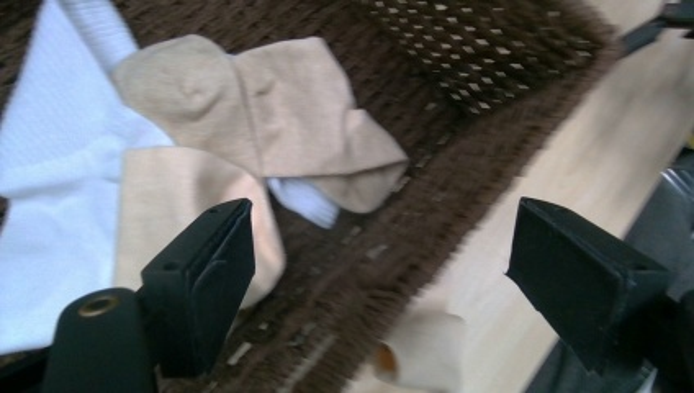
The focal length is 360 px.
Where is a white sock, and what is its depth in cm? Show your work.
Location: (297, 194)
Edges: (269, 178), (336, 216)
Size in the image = sqrt((336 - 269)^2 + (216 - 178)^2) = 77 px
Physical size ≈ 4.7 cm
Distance from the camera = focal length * physical size / size in the image = 360 * 4.7 / 77 = 22.0 cm
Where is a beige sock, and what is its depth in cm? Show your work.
Location: (256, 107)
Edges: (139, 51), (400, 149)
Size in the image = sqrt((400 - 139)^2 + (149 - 51)^2) = 279 px
Physical size ≈ 15.9 cm
Distance from the camera = focal length * physical size / size in the image = 360 * 15.9 / 279 = 20.5 cm
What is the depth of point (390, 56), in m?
0.257
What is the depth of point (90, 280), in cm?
18.5
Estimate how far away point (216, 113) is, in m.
0.196
